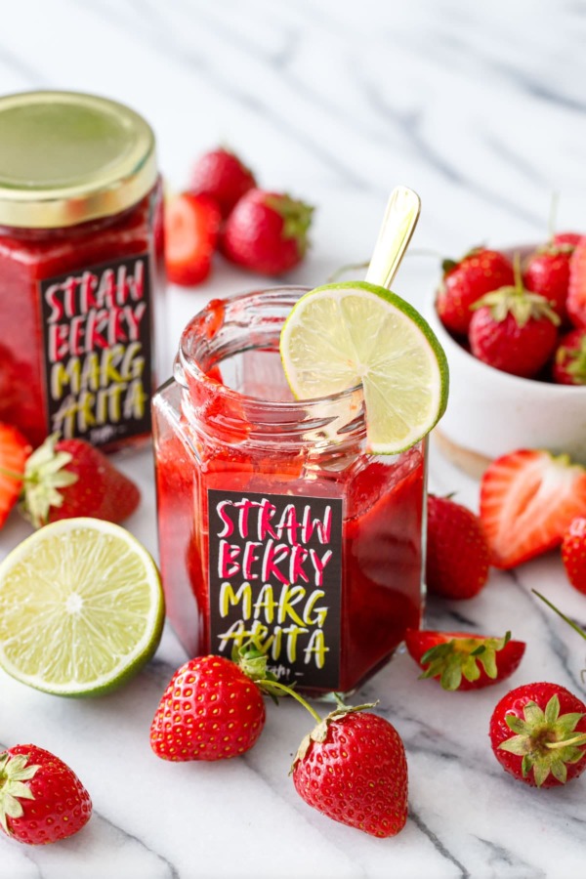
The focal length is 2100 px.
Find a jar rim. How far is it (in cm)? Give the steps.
Position in the image: (232, 394)
Edge pixels: (189, 321), (344, 401)
Apparent span = √((344 − 189)² + (401 − 321)²) = 174 px
Actual span ≈ 4.4 cm
Distance = focal length × actual span ÷ apparent span = 2100 × 4.4 ÷ 174 = 53.1 cm
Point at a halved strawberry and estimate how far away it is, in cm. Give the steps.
Position in the image: (464, 657)
Edge pixels: (407, 649), (519, 662)
Apparent span = √((519 − 407)² + (662 − 649)²) = 113 px
Actual span ≈ 2.9 cm
Distance = focal length × actual span ÷ apparent span = 2100 × 2.9 ÷ 113 = 53.9 cm
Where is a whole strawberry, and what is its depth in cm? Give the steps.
Position in the image: (355, 772)
Edge pixels: (322, 720), (394, 835)
Apparent span = √((394 − 322)² + (835 − 720)²) = 136 px
Actual span ≈ 3.3 cm
Distance = focal length × actual span ÷ apparent span = 2100 × 3.3 ÷ 136 = 51.0 cm
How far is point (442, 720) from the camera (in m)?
0.547
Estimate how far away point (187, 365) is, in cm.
52.4
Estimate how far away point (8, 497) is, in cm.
60.6
